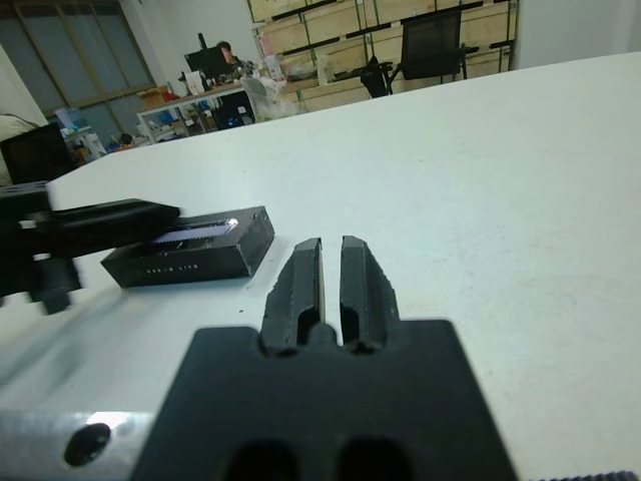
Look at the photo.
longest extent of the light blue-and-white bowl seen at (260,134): Light blue-and-white bowl not found.
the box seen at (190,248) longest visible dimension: 133 mm.
